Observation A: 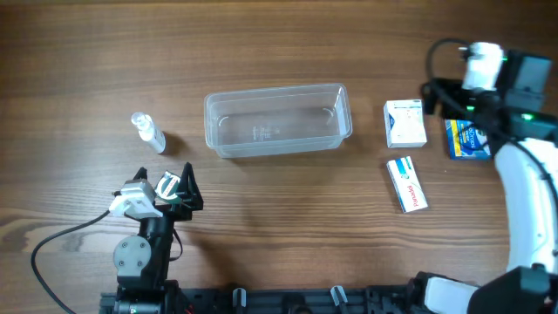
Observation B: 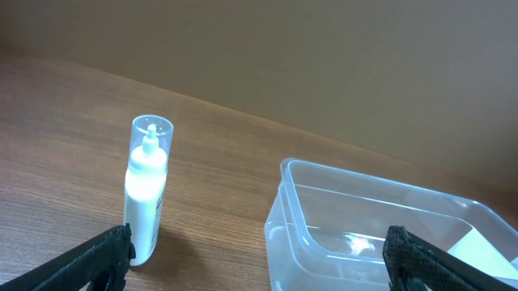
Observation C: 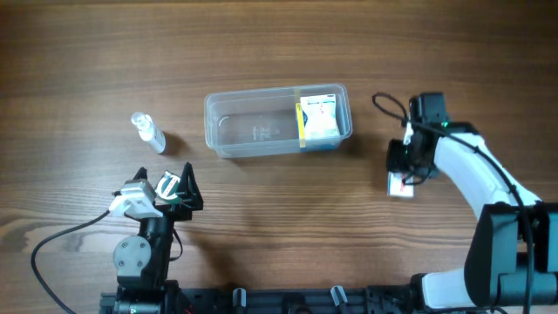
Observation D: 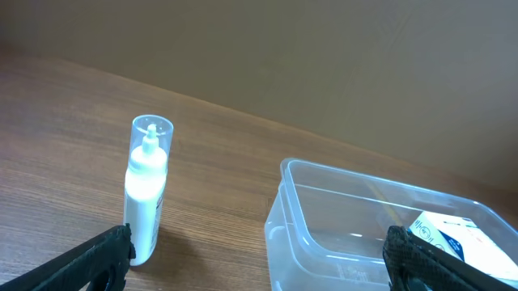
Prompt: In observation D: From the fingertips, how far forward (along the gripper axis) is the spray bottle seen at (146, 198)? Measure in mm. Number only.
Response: 89

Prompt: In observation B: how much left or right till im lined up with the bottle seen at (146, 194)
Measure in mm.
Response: 85 left

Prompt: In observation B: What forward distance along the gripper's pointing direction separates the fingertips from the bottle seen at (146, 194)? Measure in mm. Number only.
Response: 90

